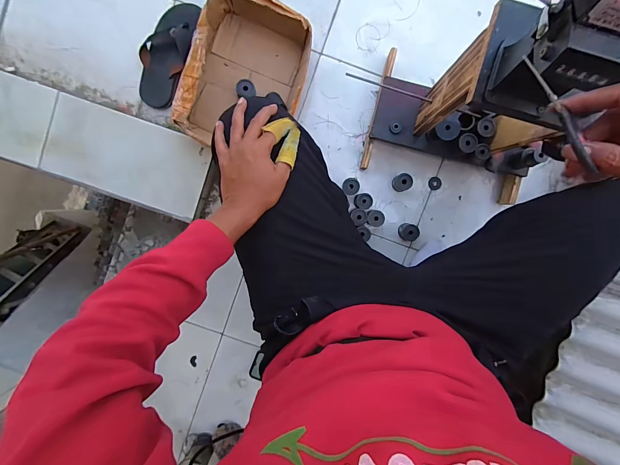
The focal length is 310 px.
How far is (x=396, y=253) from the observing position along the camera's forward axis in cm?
83.8

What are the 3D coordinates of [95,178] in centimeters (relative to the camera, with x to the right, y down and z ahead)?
(-55.0, -14.2, 81.7)

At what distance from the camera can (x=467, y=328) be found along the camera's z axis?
466 millimetres

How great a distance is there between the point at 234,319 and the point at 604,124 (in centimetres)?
84.3

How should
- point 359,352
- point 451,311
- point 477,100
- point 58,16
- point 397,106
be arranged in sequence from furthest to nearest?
point 58,16 → point 397,106 → point 451,311 → point 477,100 → point 359,352

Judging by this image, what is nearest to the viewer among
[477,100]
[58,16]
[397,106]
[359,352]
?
[359,352]

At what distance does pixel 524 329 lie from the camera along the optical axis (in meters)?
0.469

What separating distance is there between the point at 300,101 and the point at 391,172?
307mm

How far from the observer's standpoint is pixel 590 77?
0.287 m

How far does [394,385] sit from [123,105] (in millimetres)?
921

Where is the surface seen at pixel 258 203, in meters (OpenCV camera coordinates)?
(-0.075, -0.044, 0.461)

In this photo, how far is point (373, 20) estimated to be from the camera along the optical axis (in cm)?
76.7

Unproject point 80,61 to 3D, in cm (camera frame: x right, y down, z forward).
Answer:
(-60.6, -45.7, 83.1)

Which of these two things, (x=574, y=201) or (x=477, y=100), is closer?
(x=477, y=100)

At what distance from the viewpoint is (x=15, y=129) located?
2.641 ft

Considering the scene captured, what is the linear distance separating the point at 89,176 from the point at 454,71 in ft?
2.926

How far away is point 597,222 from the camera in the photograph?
0.483 m

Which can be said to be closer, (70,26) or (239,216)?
(239,216)

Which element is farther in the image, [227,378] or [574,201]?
[227,378]

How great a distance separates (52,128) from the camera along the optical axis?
79.8 centimetres

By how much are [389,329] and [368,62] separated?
0.684m

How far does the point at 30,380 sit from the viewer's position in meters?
0.298

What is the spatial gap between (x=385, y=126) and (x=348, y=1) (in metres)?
0.355
